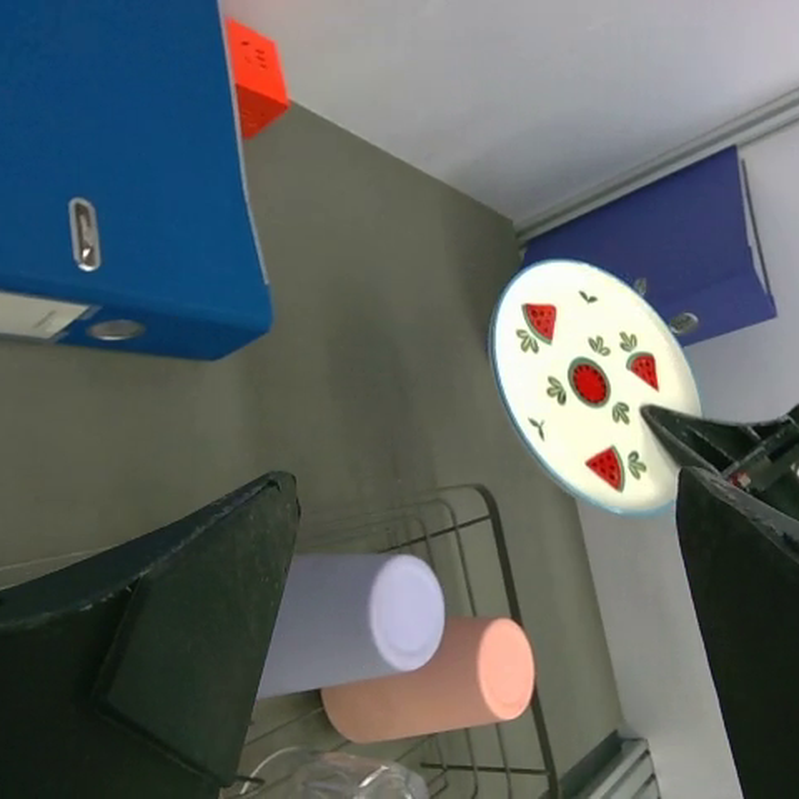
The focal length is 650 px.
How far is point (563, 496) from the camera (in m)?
0.85
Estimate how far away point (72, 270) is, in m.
0.33
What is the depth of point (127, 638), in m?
0.08
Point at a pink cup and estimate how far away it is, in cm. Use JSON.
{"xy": [476, 681], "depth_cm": 38.4}
